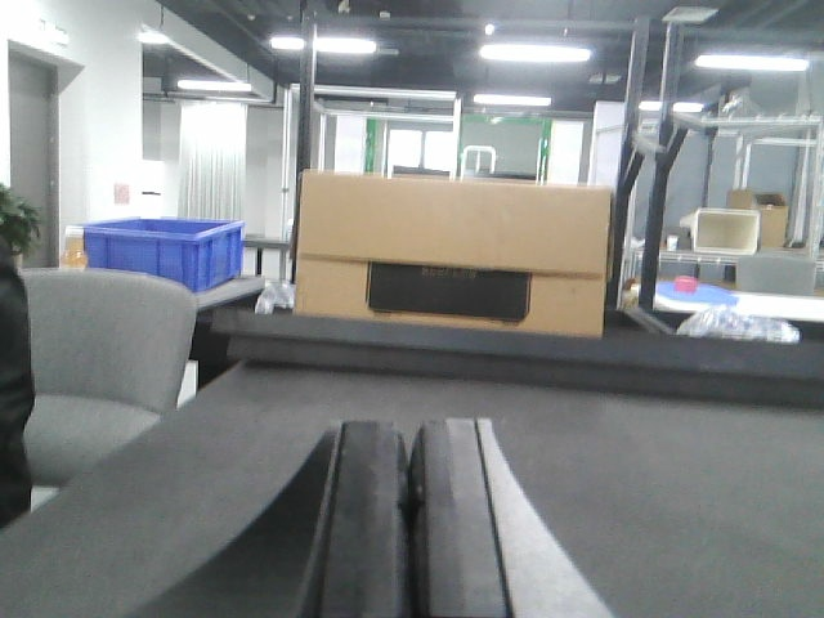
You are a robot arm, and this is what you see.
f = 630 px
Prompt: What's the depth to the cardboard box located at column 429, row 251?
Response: 91.2 cm

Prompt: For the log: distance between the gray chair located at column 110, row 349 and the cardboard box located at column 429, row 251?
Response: 65.0 cm

